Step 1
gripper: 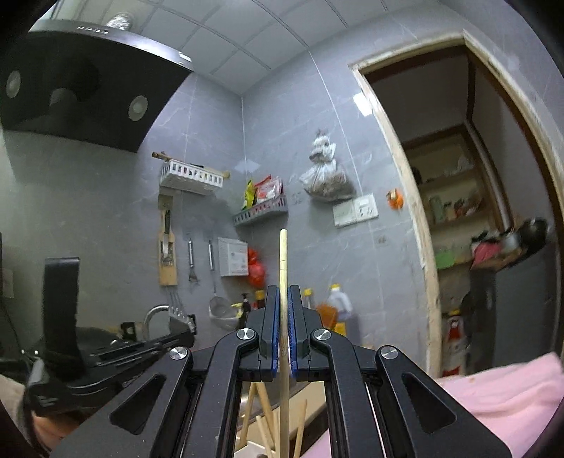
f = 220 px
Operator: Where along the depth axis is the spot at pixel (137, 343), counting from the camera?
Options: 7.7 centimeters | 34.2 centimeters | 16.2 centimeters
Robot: 16.2 centimeters
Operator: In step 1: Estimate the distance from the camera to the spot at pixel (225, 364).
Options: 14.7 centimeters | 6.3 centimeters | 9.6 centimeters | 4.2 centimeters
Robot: 6.3 centimeters
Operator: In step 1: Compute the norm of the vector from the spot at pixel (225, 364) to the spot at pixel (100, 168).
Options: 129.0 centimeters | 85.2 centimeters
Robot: 85.2 centimeters
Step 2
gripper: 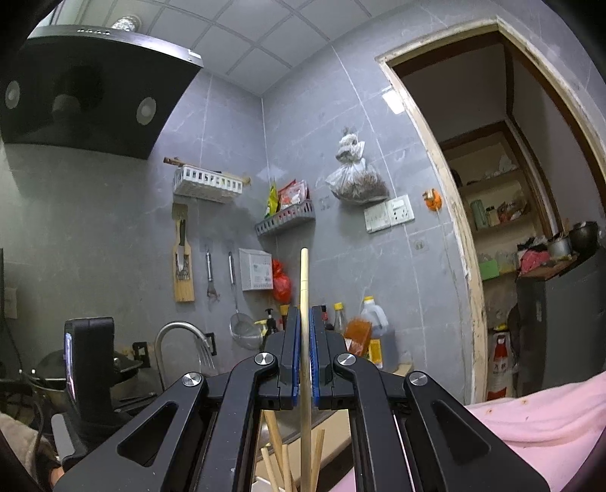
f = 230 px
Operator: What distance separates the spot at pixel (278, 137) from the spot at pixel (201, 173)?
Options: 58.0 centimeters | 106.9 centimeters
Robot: 58.0 centimeters
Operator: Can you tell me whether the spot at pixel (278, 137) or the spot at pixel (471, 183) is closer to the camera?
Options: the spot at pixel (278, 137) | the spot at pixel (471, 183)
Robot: the spot at pixel (278, 137)
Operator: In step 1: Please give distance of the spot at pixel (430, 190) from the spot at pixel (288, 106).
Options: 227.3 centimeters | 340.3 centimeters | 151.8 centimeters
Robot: 151.8 centimeters
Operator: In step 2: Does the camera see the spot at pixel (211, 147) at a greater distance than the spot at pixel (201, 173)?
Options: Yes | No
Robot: Yes
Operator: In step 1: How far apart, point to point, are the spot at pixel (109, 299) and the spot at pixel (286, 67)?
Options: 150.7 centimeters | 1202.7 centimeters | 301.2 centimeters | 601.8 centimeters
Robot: 150.7 centimeters
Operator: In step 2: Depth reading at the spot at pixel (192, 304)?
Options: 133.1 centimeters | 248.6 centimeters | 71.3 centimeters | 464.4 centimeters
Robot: 71.3 centimeters
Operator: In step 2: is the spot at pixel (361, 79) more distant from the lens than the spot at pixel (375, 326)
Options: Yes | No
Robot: Yes
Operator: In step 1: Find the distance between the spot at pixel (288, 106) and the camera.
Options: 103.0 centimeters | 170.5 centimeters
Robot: 103.0 centimeters
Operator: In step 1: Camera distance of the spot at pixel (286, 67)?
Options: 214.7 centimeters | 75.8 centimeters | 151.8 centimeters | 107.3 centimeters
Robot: 107.3 centimeters
